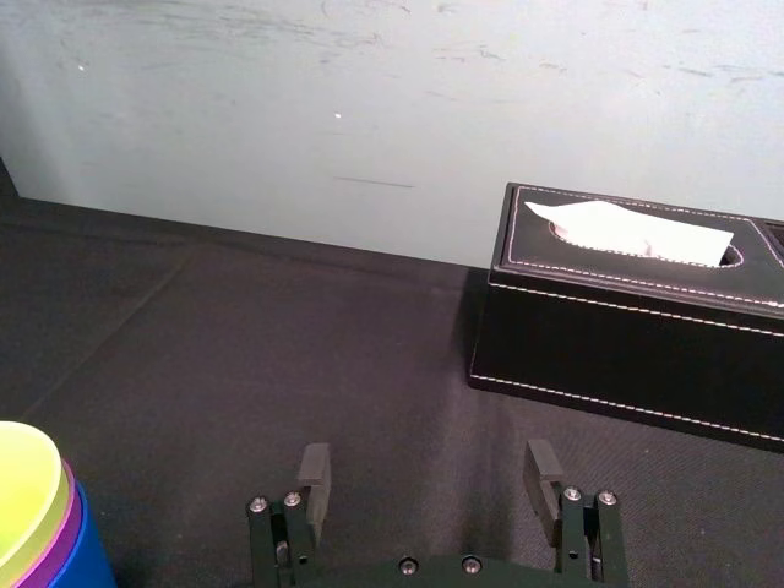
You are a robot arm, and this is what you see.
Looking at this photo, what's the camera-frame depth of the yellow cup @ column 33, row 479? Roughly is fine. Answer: 152 mm
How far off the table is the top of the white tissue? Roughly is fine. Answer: 110 mm
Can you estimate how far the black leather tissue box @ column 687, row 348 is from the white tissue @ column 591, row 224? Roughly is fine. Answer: 92 mm
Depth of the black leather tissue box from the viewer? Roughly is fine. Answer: 264 mm
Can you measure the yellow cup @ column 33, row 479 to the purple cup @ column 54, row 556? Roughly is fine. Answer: 25 mm
